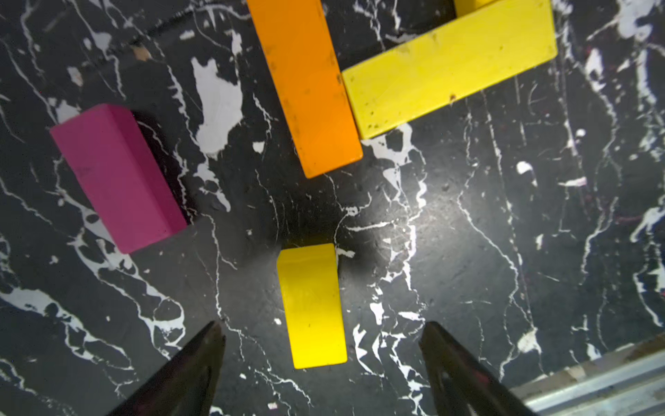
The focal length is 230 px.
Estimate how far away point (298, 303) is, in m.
0.11
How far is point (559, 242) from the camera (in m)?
0.13
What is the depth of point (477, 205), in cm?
12.6
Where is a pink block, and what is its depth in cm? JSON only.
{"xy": [100, 140], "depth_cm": 10.2}
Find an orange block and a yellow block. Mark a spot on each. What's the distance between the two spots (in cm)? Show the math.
Orange block: pixel (289, 22), depth ≈ 9.4 cm
Yellow block: pixel (306, 265), depth ≈ 10.7 cm
Gap across the image ≈ 9.5 cm
Depth gap = 10.7 − 9.4 = 1.3 cm
Total distance = √(gap across the image² + depth gap²) = √(9.5² + 1.3²) = 9.6 cm
